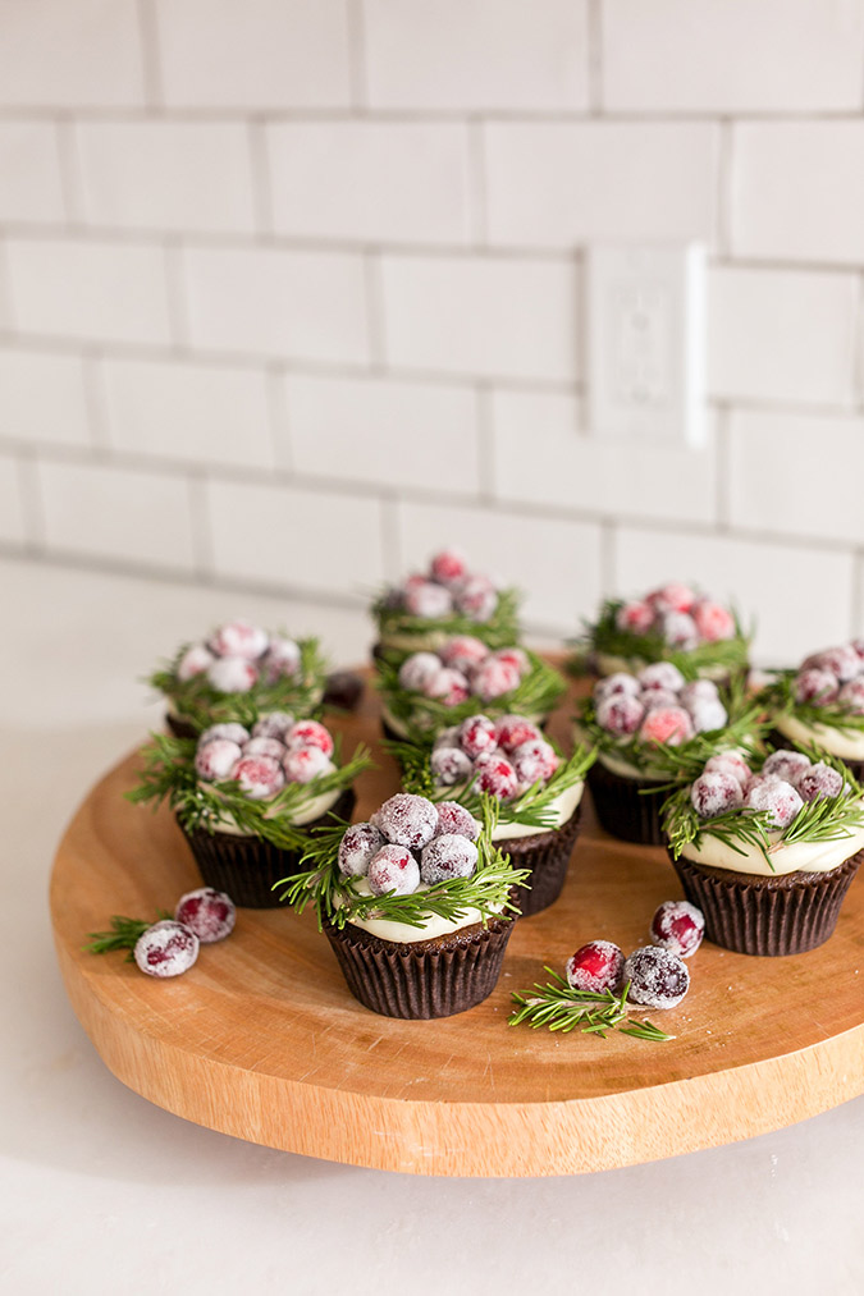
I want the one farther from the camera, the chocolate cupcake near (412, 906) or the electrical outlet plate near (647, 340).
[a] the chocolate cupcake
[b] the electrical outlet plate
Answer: b
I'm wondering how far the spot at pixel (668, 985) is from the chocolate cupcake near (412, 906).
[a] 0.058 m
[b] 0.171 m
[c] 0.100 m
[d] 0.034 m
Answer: c
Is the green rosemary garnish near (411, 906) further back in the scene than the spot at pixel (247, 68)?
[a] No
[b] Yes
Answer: a
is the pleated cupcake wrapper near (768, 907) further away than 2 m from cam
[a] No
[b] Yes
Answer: a
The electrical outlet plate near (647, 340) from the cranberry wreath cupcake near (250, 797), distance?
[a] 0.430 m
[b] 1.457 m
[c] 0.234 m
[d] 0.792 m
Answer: a
